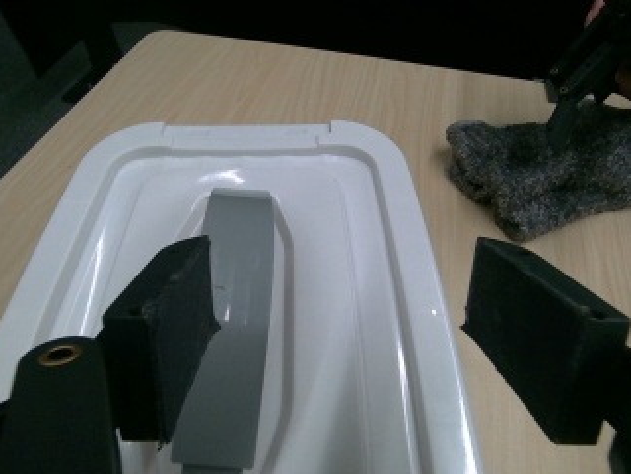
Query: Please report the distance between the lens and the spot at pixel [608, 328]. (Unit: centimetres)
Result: 6.7 cm.
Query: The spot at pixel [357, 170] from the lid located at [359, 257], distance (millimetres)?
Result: 56 mm.
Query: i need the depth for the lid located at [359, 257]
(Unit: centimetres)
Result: 18.6 cm.
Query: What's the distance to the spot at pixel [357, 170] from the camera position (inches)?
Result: 8.7 in.
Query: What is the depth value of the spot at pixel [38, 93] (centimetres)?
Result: 162.1 cm.
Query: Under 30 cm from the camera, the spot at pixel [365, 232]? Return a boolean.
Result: True
